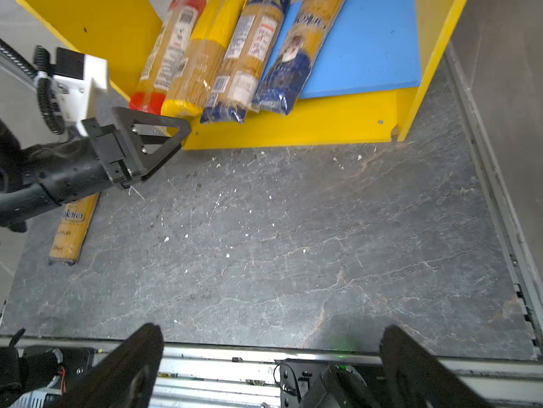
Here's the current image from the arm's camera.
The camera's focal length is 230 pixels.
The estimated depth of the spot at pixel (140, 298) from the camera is 494 millimetres.
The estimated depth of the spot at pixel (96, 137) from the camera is 227 millimetres.
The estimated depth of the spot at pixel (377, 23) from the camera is 365 millimetres.
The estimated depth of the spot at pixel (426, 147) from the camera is 426 millimetres.
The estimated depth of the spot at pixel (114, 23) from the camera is 398 millimetres.
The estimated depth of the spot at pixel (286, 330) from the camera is 399 millimetres.
